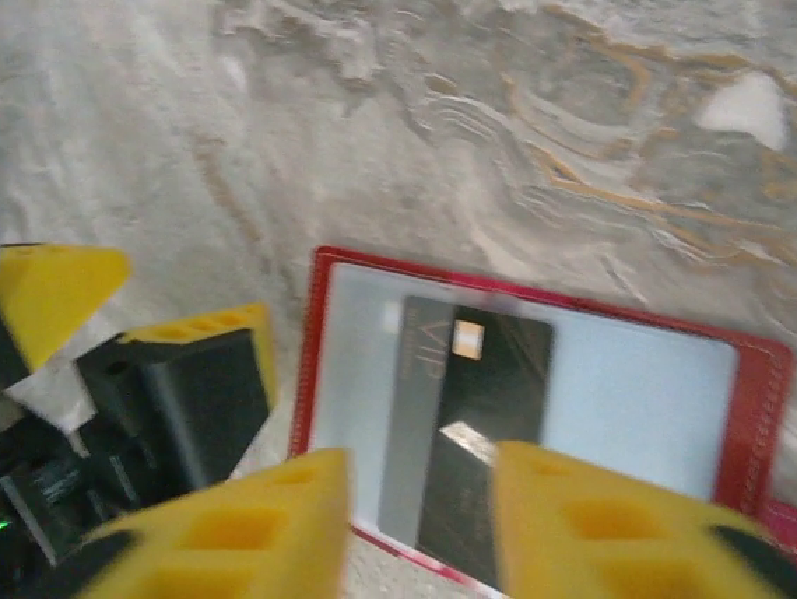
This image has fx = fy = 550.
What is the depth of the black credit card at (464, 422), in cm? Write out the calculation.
Physical size ~ 9.0 cm
Opposite edges: (445, 562), (481, 309)
Size in pixels = sqrt((481 - 445)**2 + (562 - 309)**2) = 256 px
Distance = focal length * physical size / size in pixels = 550 * 9.0 / 256 = 19.3 cm
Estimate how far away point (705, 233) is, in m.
0.149
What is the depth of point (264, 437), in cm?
23.7
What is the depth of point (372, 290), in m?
0.206
